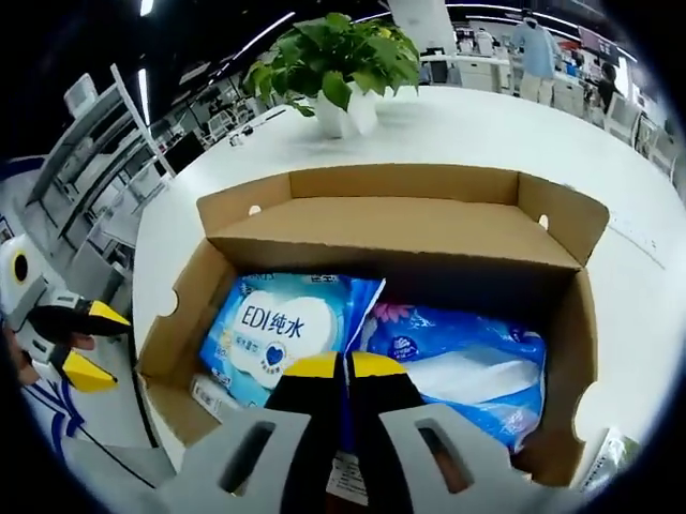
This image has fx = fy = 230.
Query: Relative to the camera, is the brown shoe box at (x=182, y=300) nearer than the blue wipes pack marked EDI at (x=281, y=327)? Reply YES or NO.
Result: NO
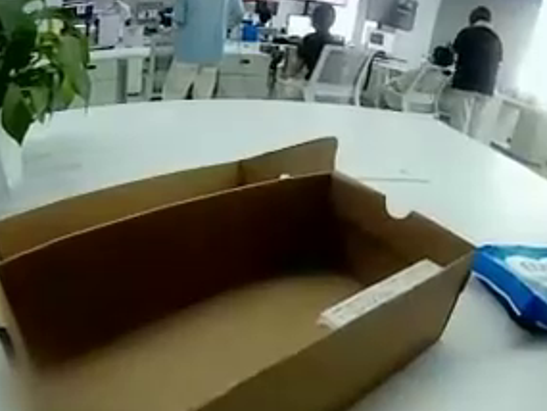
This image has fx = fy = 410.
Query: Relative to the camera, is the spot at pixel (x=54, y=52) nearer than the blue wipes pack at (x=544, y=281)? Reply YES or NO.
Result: NO
